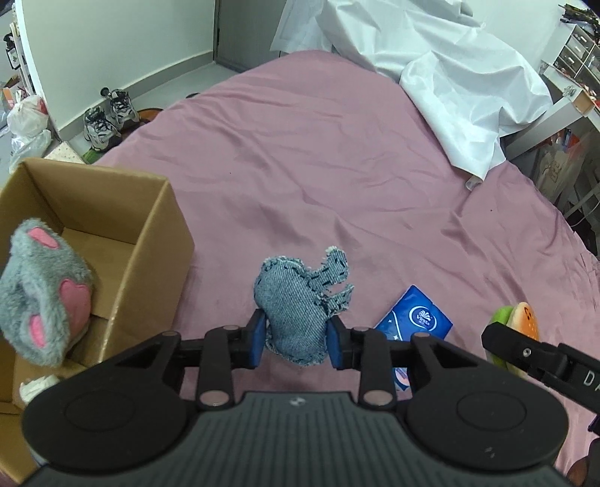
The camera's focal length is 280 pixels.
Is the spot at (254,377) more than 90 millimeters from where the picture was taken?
yes
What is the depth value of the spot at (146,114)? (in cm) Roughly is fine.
That's 96 centimeters.
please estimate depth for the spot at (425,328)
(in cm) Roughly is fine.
Estimated at 19 centimeters.
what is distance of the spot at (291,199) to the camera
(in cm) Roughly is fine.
Around 26 centimeters.
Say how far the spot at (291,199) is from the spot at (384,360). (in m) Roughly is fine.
Estimated: 0.20 meters.
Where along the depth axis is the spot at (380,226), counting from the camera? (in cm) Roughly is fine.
Maybe 26 centimeters.
